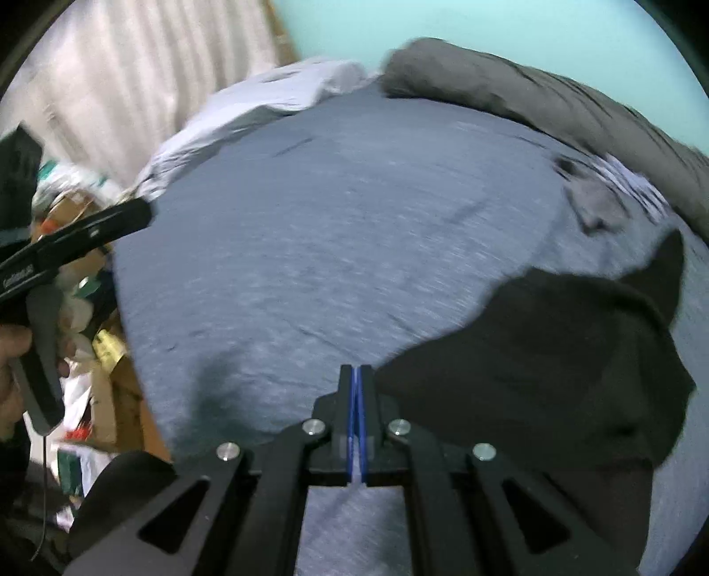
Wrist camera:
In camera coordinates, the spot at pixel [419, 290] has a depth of 34.7 centimeters.
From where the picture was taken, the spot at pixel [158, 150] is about 76.7 centimeters away.
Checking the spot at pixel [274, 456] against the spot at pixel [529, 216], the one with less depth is the spot at pixel [274, 456].
